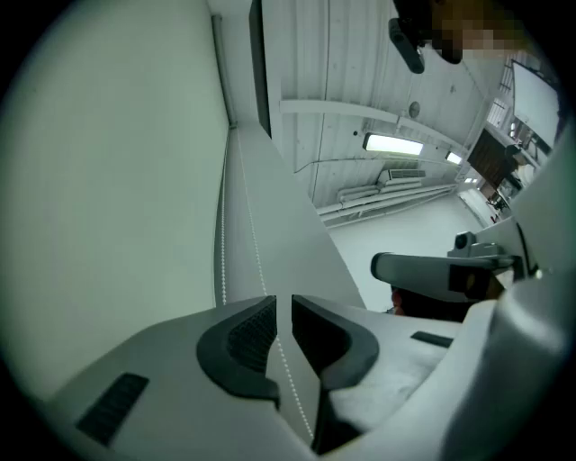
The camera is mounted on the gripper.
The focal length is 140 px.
Which is at a greater distance from the camera, the spot at [318, 146] or the spot at [325, 194]?

the spot at [325, 194]

Check: the spot at [364, 236] nearer than 90 cm to camera? Write 1 for yes and 0 for no.

0

camera to the spot at [414, 211] distance pls

241 cm

Let me know the depth of the spot at [329, 181].

196 cm

Depth estimate for the spot at [305, 303], please.

9 cm

What is the distance between the camera and the spot at [397, 156]?

170 cm

What is the true 3D distance from the spot at [318, 146] to the spot at [329, 181]?

61 cm

I need the actual distance from the spot at [397, 156] to the spot at [305, 303], not the on-screen one.

270 cm

